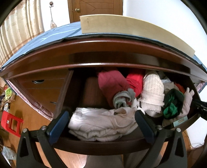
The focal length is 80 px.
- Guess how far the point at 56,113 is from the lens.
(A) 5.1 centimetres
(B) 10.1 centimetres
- B
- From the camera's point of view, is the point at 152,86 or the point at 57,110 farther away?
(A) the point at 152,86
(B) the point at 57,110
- A
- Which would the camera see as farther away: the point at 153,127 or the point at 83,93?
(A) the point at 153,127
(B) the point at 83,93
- B
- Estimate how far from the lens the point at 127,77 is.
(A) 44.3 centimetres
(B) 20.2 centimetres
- B
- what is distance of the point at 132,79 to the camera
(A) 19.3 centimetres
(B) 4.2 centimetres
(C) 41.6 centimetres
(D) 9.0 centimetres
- A
